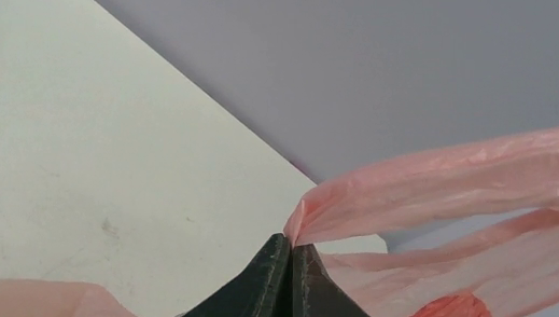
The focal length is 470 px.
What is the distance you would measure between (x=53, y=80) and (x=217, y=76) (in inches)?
9.23

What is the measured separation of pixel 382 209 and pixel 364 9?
1.513 feet

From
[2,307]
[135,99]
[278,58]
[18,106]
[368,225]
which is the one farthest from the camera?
[278,58]

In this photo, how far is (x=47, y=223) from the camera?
1.188 feet

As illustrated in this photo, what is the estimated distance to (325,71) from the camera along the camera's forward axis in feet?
2.06

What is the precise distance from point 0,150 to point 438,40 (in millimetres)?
494

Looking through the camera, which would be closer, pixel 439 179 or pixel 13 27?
pixel 439 179

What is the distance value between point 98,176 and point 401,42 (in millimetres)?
393

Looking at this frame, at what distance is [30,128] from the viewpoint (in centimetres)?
38.9

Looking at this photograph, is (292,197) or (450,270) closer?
(450,270)

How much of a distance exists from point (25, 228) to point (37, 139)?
79 mm

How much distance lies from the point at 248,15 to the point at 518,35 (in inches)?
13.46

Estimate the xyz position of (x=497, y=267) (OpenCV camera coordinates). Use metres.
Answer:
(0.077, 0.038, 0.157)

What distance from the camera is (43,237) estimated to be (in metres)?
0.35

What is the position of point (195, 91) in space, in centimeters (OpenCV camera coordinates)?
(-10.6, -8.5, 61.4)

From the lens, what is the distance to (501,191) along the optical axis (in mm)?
145

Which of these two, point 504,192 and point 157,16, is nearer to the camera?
point 504,192

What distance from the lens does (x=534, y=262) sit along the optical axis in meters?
0.15

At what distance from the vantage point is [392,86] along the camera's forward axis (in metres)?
0.65

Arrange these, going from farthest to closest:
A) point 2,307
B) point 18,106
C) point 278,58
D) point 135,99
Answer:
1. point 278,58
2. point 135,99
3. point 18,106
4. point 2,307

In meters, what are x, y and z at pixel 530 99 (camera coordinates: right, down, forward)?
(0.372, -0.087, 0.673)

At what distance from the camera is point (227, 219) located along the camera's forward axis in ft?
1.80

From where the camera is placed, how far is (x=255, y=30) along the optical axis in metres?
0.58
